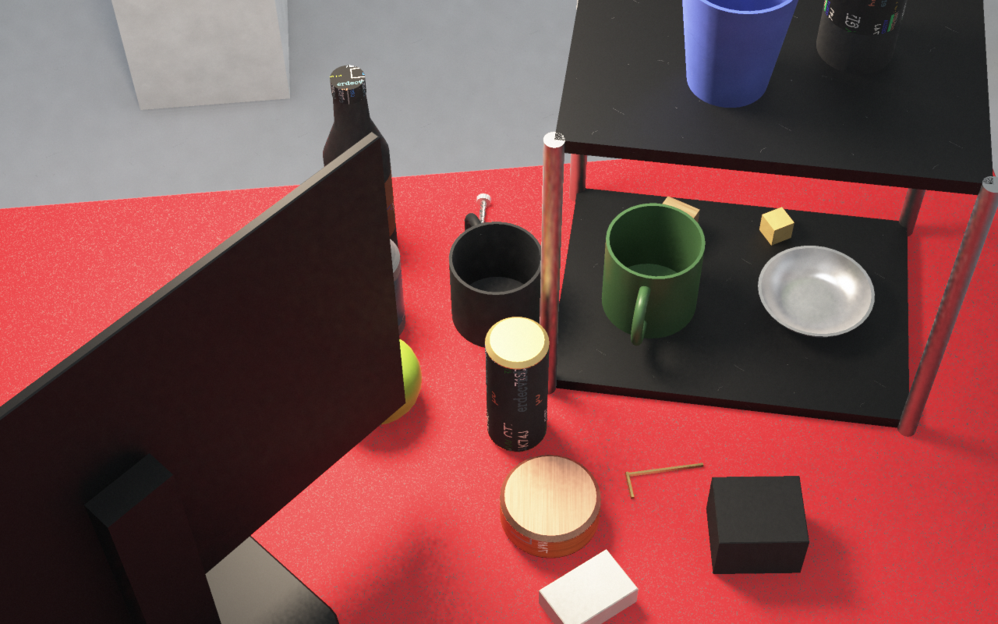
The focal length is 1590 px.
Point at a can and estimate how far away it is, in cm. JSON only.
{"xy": [550, 506], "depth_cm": 132.3}
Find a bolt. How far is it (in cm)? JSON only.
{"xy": [483, 203], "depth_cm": 156.1}
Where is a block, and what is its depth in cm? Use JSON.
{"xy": [776, 225], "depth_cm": 150.7}
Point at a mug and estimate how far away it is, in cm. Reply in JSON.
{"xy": [493, 270], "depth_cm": 150.4}
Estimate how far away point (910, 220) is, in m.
1.52
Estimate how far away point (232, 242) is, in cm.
101.2
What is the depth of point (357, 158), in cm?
106.2
